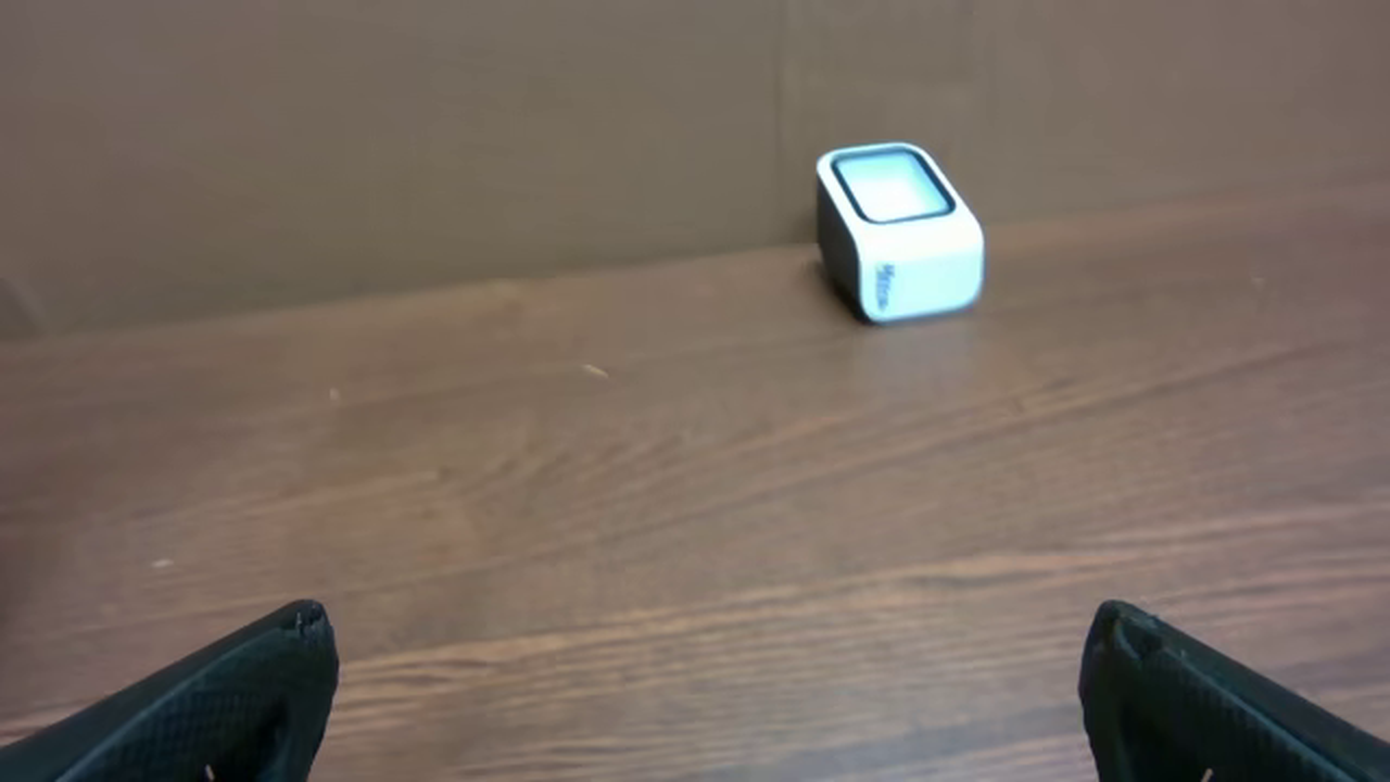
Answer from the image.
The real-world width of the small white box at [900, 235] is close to 4.2 inches.
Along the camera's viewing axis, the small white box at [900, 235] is 18.4 inches out.
